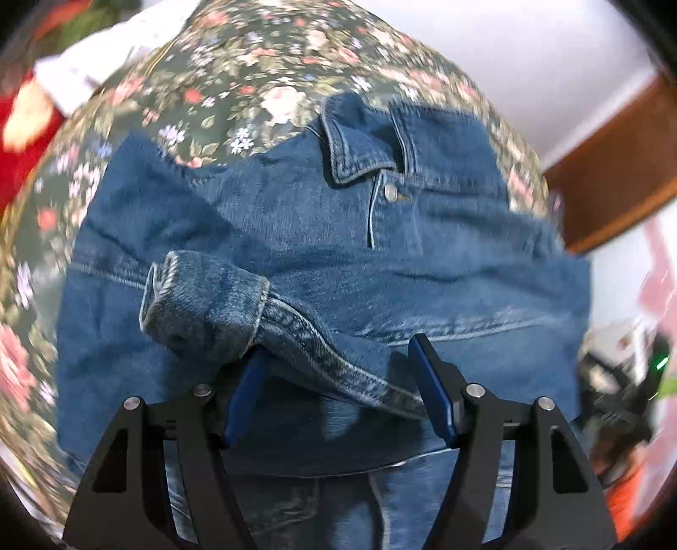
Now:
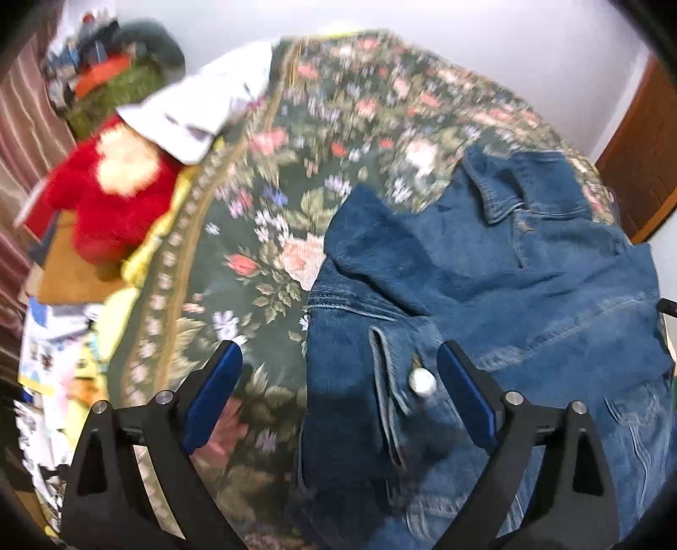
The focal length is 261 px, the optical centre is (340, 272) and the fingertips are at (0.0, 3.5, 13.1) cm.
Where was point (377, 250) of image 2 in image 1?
[138, 208]
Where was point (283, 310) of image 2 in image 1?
[64, 266]
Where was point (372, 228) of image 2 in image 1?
[131, 182]
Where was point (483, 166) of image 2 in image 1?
[358, 118]
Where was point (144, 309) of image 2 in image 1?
out of view
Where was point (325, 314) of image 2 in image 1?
[71, 273]
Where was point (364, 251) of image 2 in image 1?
[122, 209]
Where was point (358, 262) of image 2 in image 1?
[109, 221]
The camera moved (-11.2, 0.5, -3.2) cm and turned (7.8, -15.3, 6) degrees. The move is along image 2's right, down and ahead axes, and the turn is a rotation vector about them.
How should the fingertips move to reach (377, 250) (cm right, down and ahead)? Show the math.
Match in image 1: (138, 208)
Lens distortion: too large to triangulate
Estimated depth ≈ 17.4 cm
Right of the camera = (x - centre x) · depth / focal length = (377 - 340) · 17.4 / 261 = 2.5 cm
Down from the camera = (y - centre y) · depth / focal length = (250 - 272) · 17.4 / 261 = -1.5 cm
From the fingertips = (right, down, depth) - fingertips = (2.5, -1.5, 17.4) - (0.0, 3.5, 13.1) = (2.5, -5.0, 4.3) cm
Between the fingers? no
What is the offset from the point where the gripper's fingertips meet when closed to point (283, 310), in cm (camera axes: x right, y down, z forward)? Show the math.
Match in image 1: (64, 266)
Lens distortion: too large to triangulate
Estimated depth ≈ 16.9 cm
Right of the camera = (x - centre x) · depth / focal length = (283 - 340) · 16.9 / 261 = -3.7 cm
Down from the camera = (y - centre y) · depth / focal length = (310 - 272) · 16.9 / 261 = 2.5 cm
From the fingertips = (right, down, depth) - fingertips = (-3.7, 2.5, 16.9) - (0.0, 3.5, 13.1) = (-3.7, -1.0, 3.8) cm
Between the fingers? no
